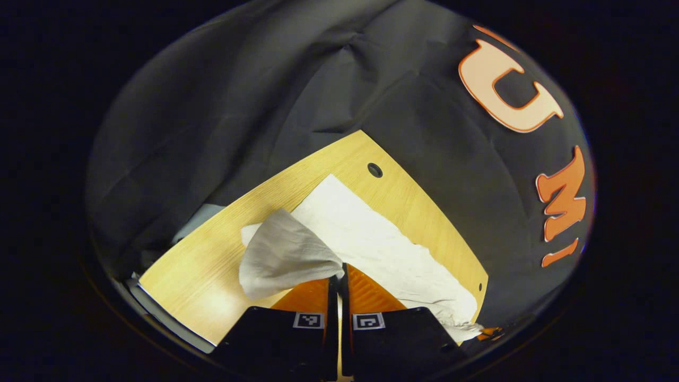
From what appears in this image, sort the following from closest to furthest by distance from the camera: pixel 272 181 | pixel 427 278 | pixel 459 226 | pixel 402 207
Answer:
1. pixel 272 181
2. pixel 427 278
3. pixel 402 207
4. pixel 459 226

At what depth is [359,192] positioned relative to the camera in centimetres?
40.5

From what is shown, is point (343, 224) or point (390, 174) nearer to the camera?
point (343, 224)

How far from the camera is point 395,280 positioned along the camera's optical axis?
309 mm

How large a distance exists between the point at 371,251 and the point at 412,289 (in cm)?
16.7

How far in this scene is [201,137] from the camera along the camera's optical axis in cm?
34.8

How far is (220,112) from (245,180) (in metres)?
0.380

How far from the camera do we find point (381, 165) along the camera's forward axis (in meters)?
0.524

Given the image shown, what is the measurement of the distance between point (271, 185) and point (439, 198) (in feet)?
1.910

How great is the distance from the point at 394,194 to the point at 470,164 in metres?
0.282

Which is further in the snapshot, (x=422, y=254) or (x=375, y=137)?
(x=375, y=137)

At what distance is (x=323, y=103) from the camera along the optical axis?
0.420 metres

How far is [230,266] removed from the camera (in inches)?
7.67

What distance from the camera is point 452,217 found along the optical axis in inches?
22.75

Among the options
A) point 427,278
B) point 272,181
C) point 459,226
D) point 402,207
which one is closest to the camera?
point 272,181

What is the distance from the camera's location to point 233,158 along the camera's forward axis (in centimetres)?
51.6

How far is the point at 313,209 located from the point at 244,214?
4.96 inches

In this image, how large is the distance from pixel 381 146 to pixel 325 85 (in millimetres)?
325

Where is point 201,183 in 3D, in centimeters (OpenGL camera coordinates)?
(-52.6, 4.4, -48.4)

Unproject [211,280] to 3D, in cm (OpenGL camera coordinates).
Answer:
(-20.0, -15.5, -17.2)

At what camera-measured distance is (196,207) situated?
0.549 metres

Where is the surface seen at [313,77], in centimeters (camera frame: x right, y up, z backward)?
(-7.1, 36.6, -36.0)

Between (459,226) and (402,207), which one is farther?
(459,226)
